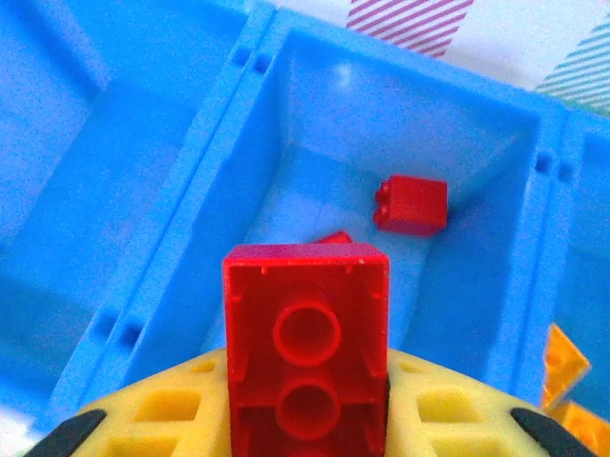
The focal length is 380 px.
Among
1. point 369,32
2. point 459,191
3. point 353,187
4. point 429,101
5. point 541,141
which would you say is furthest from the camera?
point 369,32

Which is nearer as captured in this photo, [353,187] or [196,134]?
[196,134]

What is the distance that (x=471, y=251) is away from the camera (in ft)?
0.658

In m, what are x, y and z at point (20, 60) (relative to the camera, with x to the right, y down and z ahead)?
(-0.167, -0.101, 0.222)

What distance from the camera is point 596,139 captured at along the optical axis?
0.592 ft

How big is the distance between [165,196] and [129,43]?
151 mm

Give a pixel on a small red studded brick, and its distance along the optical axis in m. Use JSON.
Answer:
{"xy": [412, 204], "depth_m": 0.247}

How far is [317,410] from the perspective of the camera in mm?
72

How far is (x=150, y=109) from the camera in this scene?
0.953 feet

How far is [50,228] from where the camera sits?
0.865 ft

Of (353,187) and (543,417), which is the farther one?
(353,187)

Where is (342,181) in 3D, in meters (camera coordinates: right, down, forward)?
(0.032, -0.036, 0.280)

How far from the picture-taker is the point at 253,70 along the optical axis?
17.9 centimetres

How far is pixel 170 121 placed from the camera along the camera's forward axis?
0.288 m

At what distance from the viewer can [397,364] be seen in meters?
0.080

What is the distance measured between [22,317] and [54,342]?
0.029 m

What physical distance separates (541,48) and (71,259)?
0.388 m

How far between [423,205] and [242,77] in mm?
141
